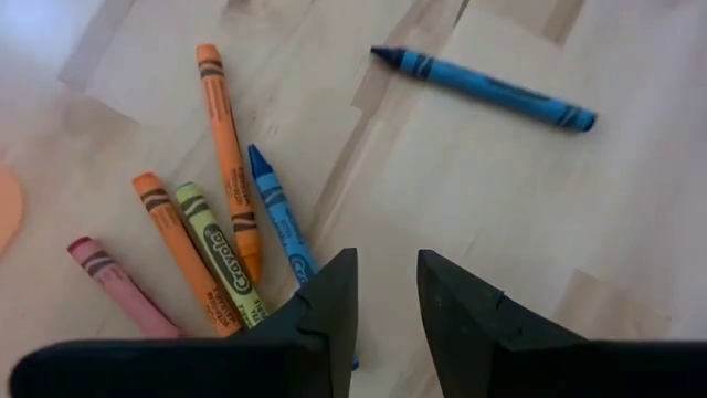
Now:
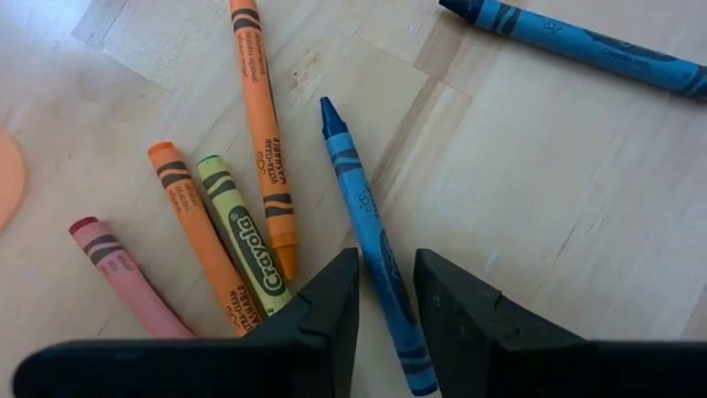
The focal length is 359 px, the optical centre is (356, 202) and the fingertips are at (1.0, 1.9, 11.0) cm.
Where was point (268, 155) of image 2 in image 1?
[234, 182]
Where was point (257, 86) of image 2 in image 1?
[223, 125]
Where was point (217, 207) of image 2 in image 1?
[193, 225]
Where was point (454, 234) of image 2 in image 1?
[387, 237]
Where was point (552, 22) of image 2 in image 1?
[459, 70]
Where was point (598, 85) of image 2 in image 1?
[497, 118]
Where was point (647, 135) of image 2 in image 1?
[534, 156]
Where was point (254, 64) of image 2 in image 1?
[219, 106]
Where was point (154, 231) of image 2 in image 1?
[140, 247]
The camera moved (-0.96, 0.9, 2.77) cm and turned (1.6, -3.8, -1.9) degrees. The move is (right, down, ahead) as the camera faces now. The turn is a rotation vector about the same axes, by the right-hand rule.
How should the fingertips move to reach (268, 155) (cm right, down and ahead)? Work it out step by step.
Same point in image 1: (234, 182)
Lens distortion: small
With the camera's turn undone = (234, 182) rotated by (-1.6, 3.8, 1.9) degrees = (261, 189)
Parallax in y = 189 - 155 = 34 px
Pixels from centre = 189 - 202 = -13 px
Depth = (focal length · move down - pixels from centre · move ahead) / parallax = (359 · 0.9 - (-13) · 2.77) / 34 = (323.1 - (-36.01)) / 34 = 359.11 / 34 = 10.6 cm
Right of the camera = (x - centre x) · depth / focal length = (268 - 356) · 10.6 / 359 = -2.6 cm
Down from the camera = (y - centre y) · depth / focal length = (155 - 202) · 10.6 / 359 = -1.4 cm
Offset = (right, down, depth) - fingertips = (-2.6, -1.4, 10.6) - (1.0, 1.9, 11.0) = (-3.6, -3.3, -0.4) cm
Is that point where the fingertips would close? no
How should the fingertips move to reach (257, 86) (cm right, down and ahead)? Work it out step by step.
Same point in image 1: (223, 125)
Lens distortion: small
With the camera's turn undone = (223, 125) rotated by (-1.6, 3.8, 1.9) degrees = (252, 133)
Parallax in y = 133 - 86 = 47 px
Pixels from centre = 133 - 202 = -69 px
Depth = (focal length · move down - pixels from centre · move ahead) / parallax = (359 · 0.9 - (-69) · 2.77) / 47 = (323.1 - (-191.13)) / 47 = 514.23 / 47 = 10.9 cm
Right of the camera = (x - centre x) · depth / focal length = (257 - 356) · 10.9 / 359 = -3.0 cm
Down from the camera = (y - centre y) · depth / focal length = (86 - 202) · 10.9 / 359 = -3.5 cm
Offset = (right, down, depth) - fingertips = (-3.0, -3.5, 10.9) - (1.0, 1.9, 11.0) = (-4.0, -5.4, -0.1) cm
Is that point where the fingertips would close? no
